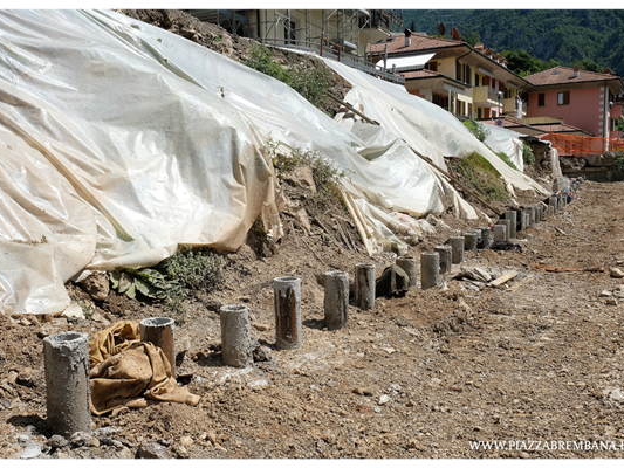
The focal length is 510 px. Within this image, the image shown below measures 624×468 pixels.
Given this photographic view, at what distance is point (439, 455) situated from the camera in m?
2.95

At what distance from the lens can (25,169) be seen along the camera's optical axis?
14.7ft

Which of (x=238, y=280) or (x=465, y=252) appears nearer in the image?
(x=238, y=280)

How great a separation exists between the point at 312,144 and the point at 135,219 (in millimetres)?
3718

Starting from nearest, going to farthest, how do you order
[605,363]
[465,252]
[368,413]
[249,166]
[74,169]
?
[368,413]
[605,363]
[74,169]
[249,166]
[465,252]

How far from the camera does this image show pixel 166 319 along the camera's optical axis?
11.4 ft

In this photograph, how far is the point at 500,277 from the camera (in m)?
6.60

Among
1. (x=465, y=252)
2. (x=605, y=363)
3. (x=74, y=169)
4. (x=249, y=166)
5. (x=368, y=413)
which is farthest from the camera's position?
(x=465, y=252)

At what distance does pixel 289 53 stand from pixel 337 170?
21.5ft

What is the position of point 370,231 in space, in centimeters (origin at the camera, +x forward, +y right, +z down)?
(748, 85, -4)

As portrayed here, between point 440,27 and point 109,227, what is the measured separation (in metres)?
43.3

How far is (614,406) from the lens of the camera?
3.36 metres

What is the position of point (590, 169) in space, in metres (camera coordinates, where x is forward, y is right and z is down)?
(25.37, 13.93, -3.25)

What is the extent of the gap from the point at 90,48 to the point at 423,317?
4.87 m

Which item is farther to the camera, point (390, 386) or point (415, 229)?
point (415, 229)

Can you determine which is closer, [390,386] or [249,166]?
[390,386]

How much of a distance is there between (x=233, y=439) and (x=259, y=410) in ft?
0.98

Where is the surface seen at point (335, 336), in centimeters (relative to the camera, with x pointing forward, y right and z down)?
(461, 21, 92)

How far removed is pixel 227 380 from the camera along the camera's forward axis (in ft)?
11.8

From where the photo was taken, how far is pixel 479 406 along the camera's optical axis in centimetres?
348

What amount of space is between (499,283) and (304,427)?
408cm

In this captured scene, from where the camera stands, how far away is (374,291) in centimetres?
531

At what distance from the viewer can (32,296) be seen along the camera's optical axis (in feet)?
12.6
